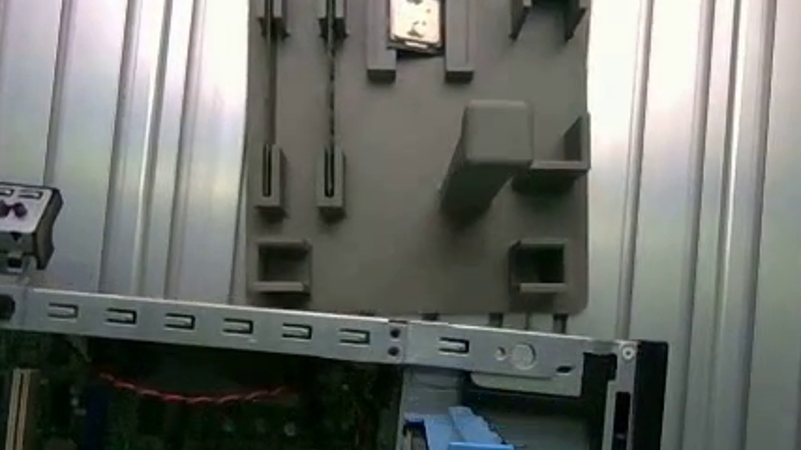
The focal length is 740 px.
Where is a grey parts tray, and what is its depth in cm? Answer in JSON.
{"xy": [415, 150], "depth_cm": 45.0}
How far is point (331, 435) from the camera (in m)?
0.433
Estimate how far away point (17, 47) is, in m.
0.452
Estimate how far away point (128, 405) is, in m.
0.430
